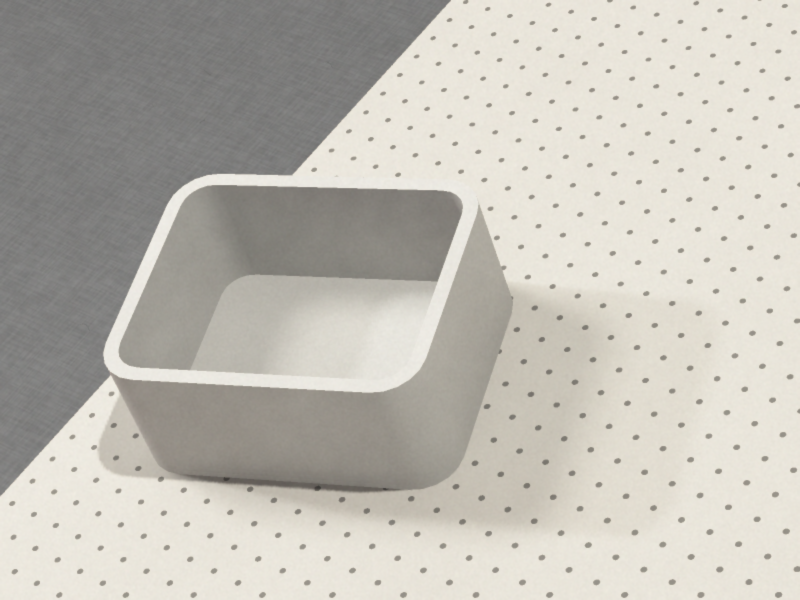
distance camera to the spot at pixel 739,211 (cm)	82.6
camera-to-tray near 313,315 distance (cm)	84.0
farther object (the spot at pixel 460,211 | the spot at pixel 129,75)	spot at pixel 129,75
depth to the spot at pixel 187,162 (cm)	202.0
depth reading for the spot at pixel 630,196 (cm)	84.3
the spot at pixel 92,387 z-depth (cm)	189.2
